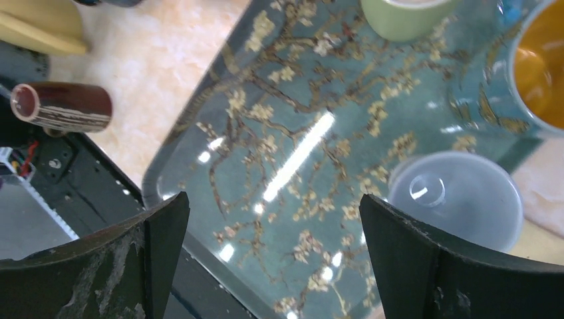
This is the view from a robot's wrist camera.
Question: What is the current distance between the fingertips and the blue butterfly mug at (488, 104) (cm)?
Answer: 16.6 cm

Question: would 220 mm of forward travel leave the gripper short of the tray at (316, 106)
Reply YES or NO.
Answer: NO

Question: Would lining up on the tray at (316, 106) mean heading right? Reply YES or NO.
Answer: YES

